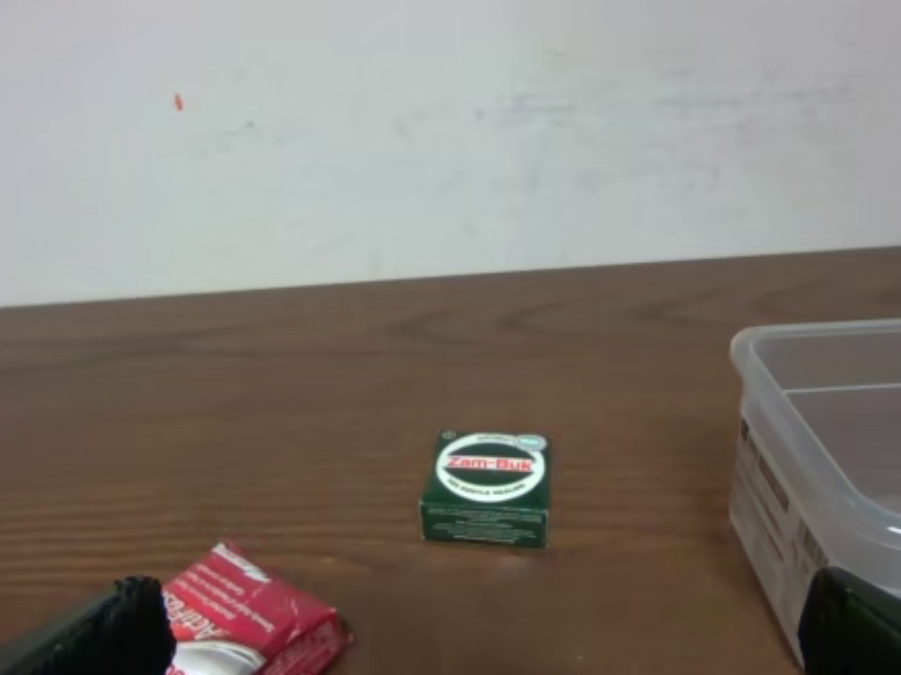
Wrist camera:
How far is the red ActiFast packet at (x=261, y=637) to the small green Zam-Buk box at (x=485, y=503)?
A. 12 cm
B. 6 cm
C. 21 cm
A
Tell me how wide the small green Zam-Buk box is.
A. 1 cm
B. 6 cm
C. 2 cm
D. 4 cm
B
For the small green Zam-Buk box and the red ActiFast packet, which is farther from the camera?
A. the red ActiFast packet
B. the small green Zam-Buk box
B
